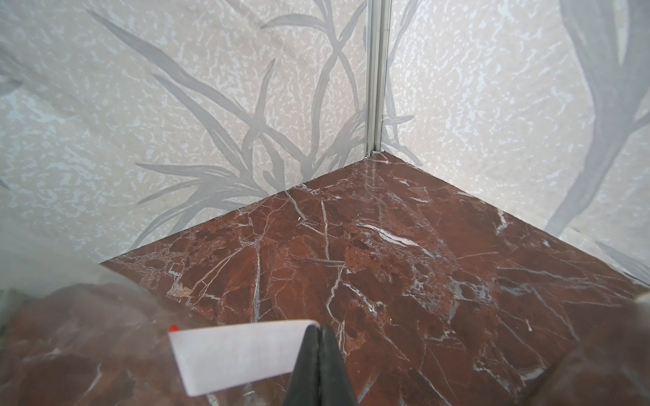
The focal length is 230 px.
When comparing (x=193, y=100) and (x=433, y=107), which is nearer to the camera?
(x=193, y=100)

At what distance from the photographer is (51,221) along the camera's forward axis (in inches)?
14.86

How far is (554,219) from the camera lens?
342 mm

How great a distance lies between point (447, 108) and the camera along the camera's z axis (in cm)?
43.1

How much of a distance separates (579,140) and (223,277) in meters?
0.509

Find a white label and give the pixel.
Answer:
(235, 354)

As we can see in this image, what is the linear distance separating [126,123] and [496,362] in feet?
1.869

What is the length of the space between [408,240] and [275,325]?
28.4 centimetres

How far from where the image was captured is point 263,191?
1.774 feet

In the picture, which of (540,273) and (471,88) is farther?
(471,88)

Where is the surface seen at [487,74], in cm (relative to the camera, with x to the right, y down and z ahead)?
(26.8, -19.1, 35.9)

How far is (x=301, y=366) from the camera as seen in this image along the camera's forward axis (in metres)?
0.071

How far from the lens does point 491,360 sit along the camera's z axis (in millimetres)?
223

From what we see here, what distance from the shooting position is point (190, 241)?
39.6 cm

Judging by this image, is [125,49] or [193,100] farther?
[193,100]

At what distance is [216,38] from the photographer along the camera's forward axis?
0.376 m

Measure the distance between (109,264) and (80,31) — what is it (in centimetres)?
31.5

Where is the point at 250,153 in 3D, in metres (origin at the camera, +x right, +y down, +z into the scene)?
(-0.144, -0.102, 0.486)
